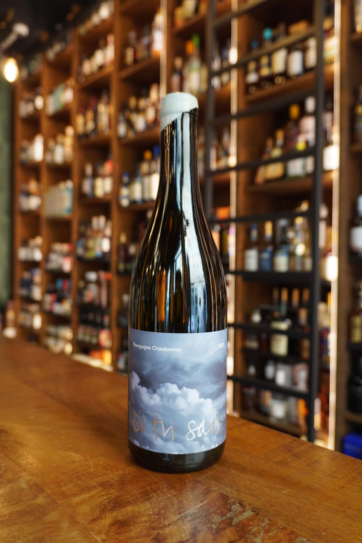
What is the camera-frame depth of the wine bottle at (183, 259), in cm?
35.5
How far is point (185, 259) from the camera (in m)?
0.31
